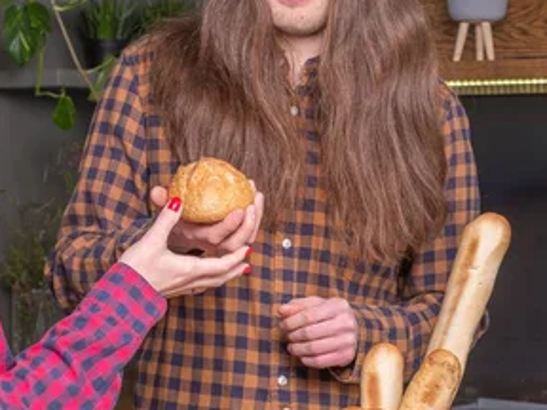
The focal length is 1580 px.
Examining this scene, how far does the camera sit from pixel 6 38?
11.6 ft

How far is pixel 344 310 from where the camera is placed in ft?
6.16

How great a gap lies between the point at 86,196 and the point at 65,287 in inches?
5.0

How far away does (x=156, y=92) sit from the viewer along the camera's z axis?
6.65ft

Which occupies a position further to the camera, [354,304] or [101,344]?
[354,304]

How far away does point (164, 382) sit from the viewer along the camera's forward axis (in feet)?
6.50

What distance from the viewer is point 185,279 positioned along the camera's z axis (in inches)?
60.7

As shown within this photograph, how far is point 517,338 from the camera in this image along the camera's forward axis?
3.21 meters

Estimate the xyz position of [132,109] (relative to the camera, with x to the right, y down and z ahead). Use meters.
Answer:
(-0.18, -0.12, 2.02)

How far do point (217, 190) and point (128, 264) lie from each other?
21 cm

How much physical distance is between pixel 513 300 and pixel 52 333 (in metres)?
1.91

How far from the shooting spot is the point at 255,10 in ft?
6.66

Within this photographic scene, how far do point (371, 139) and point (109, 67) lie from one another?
5.43 feet

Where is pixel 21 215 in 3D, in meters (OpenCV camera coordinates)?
(-0.60, 0.02, 3.76)

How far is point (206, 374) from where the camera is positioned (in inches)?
76.9

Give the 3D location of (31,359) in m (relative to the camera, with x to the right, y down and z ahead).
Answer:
(-0.21, 0.14, 1.40)

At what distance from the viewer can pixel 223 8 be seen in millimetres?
2048

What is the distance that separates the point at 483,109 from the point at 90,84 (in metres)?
0.88

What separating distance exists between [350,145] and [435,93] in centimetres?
17

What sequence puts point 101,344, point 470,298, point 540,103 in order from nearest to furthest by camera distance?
point 101,344
point 470,298
point 540,103

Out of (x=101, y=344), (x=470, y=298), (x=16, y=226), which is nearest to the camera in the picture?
(x=101, y=344)

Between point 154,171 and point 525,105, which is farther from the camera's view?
point 525,105
